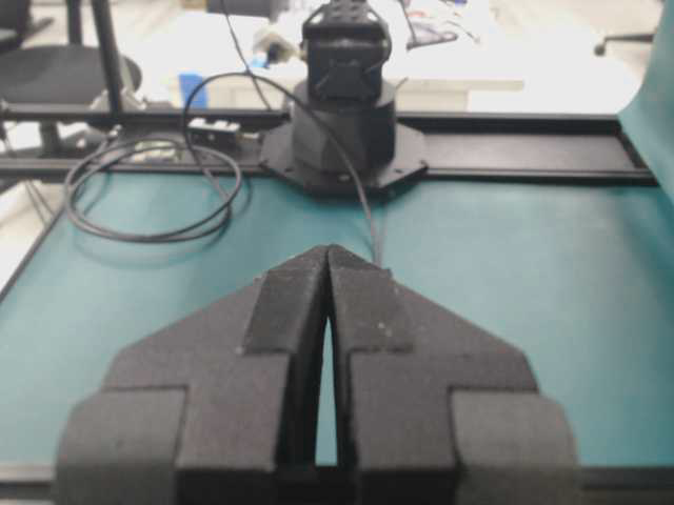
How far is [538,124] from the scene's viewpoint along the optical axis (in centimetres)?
69.9

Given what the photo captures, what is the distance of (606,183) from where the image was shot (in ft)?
2.044
